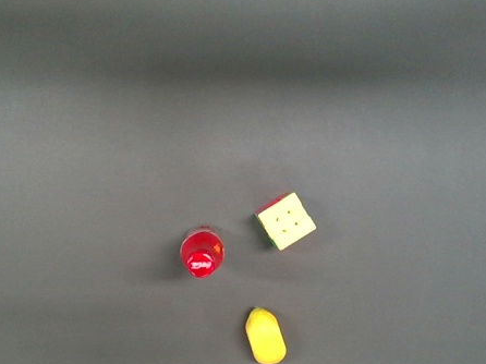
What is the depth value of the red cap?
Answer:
approximately 43.2 centimeters
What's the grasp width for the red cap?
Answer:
approximately 2.9 centimeters
